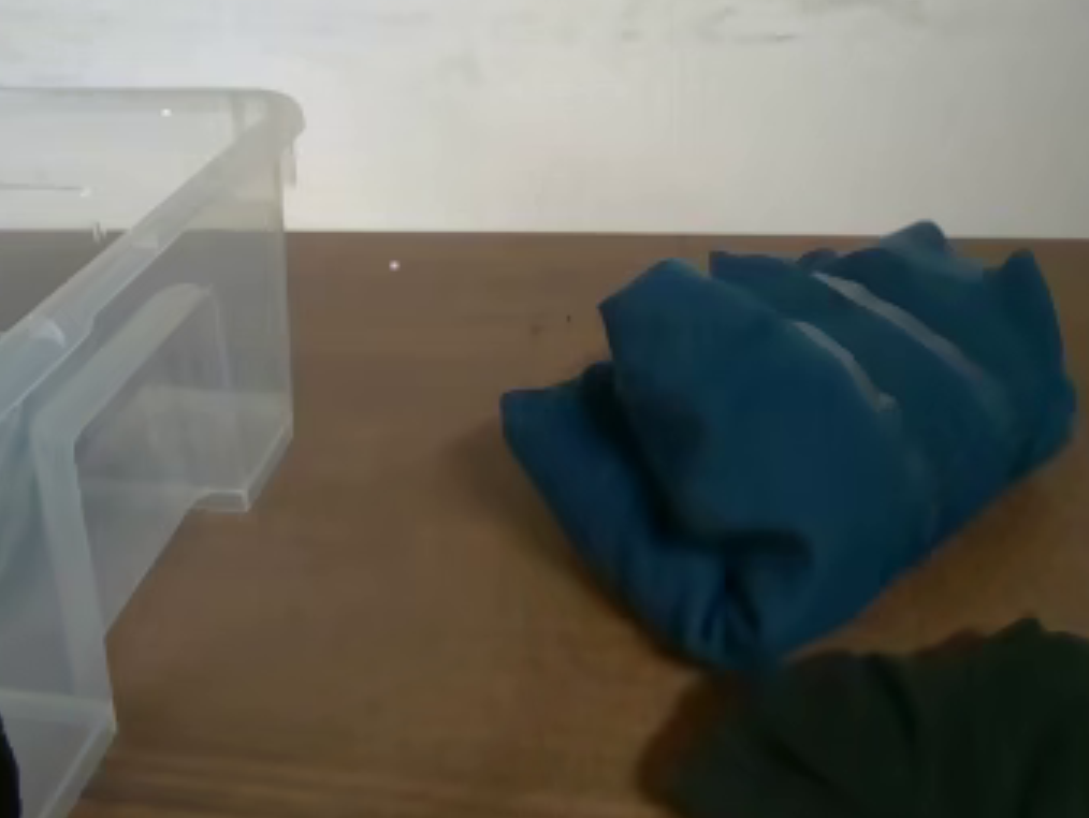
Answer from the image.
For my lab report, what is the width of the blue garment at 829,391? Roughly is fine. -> approximately 113 millimeters
